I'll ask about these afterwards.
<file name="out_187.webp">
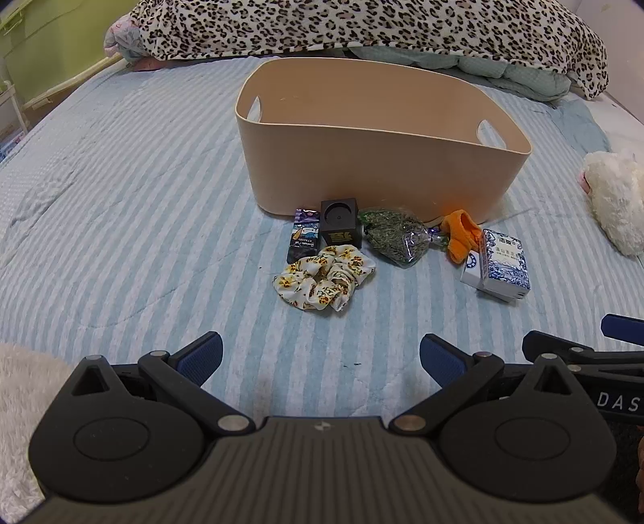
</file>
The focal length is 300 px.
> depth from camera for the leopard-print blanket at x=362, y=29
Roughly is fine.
56cm
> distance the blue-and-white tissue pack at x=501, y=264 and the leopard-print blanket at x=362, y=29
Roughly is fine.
66cm
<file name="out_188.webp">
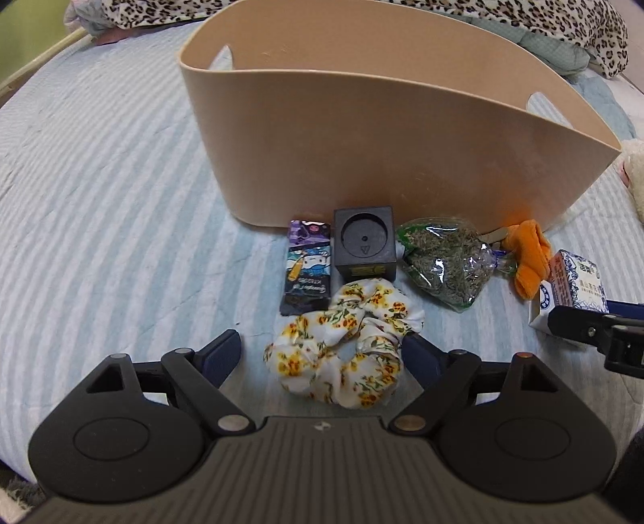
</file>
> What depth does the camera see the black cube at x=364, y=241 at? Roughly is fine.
15cm
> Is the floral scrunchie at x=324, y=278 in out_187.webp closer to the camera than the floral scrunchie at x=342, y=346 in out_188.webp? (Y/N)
N
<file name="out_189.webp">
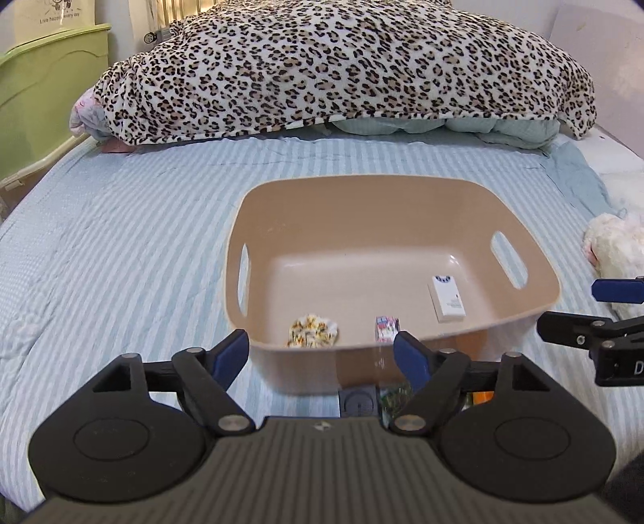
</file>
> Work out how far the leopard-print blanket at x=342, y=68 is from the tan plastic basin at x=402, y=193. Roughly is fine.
39cm
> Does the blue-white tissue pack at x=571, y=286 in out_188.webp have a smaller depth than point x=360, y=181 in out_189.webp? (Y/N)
Y
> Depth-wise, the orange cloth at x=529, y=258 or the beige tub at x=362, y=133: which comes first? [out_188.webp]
The beige tub
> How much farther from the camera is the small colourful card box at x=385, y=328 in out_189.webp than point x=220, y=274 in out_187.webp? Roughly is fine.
4cm
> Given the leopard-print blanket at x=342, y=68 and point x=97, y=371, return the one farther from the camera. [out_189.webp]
The leopard-print blanket at x=342, y=68
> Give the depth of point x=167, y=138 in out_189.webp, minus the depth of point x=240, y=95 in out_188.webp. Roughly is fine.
54cm
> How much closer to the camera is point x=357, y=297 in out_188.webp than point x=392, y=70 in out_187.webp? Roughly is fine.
18cm
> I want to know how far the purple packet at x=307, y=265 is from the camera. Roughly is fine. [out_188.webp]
16cm
